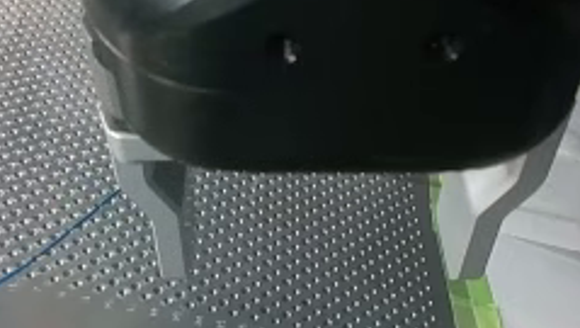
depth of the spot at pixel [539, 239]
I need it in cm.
About 87.6 centimetres from the camera.

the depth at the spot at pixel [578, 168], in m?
Around 1.041 metres.

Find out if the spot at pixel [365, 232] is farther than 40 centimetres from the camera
yes

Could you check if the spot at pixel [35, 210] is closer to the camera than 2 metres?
yes

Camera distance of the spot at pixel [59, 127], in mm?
Close to 775 millimetres.

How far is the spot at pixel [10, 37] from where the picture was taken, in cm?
Depth: 86.7 centimetres.

